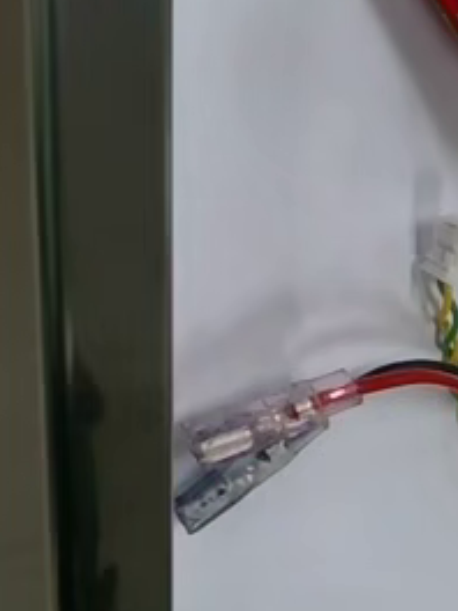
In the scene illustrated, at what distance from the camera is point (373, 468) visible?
168 mm

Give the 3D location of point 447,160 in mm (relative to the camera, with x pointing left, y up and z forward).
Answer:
(-36, 24, 156)

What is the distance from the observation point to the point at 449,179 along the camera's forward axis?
0.515 ft

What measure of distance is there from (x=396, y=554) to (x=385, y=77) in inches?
3.45

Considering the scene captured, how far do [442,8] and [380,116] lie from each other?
0.063ft

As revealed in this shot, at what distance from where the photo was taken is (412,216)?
155 mm

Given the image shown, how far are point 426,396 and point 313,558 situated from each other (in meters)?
0.035

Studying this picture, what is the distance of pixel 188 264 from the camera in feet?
0.452

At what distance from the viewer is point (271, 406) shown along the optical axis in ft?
0.497

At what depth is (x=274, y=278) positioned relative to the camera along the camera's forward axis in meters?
0.146

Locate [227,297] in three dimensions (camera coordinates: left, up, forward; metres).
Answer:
(0.000, 0.001, 0.143)

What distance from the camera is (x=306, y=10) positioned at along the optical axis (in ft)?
0.444

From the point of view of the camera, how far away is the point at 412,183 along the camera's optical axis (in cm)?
15.4

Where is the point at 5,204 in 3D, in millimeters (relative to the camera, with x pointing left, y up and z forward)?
(30, 14, 121)

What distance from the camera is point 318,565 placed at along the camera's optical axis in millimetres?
168
